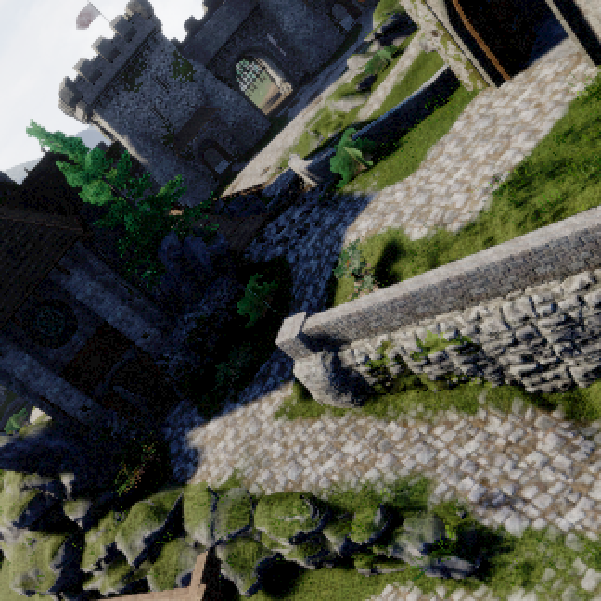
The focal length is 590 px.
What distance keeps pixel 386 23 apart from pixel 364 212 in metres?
19.7

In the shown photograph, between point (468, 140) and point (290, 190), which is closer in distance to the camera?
point (468, 140)

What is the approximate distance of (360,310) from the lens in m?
15.9

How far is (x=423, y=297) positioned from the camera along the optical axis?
14.9 m

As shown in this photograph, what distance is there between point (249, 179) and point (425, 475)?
39.7 metres

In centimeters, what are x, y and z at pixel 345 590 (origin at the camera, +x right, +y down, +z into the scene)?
(113, 770, 1566)

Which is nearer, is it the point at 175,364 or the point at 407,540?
the point at 407,540

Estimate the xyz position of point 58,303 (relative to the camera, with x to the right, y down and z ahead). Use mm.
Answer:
(-9397, 119, 21883)

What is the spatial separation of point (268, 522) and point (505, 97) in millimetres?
13823

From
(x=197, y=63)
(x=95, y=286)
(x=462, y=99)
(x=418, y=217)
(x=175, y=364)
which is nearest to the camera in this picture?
(x=418, y=217)

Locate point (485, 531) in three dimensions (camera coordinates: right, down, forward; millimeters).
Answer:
(4061, 5235, 13831)

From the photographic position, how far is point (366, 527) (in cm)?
1513

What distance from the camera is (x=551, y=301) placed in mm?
13352

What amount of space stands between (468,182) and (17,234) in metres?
15.7

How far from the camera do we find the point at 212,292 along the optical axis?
23.7m

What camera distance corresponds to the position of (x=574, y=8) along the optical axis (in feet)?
48.9

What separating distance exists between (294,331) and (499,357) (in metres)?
5.61

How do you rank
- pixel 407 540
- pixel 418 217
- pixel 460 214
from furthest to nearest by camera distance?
pixel 418 217 > pixel 460 214 > pixel 407 540

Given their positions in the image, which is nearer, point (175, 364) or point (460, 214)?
point (460, 214)

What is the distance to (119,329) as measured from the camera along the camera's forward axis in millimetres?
22581

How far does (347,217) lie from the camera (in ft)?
67.2

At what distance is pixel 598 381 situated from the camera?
1415cm

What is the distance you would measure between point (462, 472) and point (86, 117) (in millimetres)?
55842
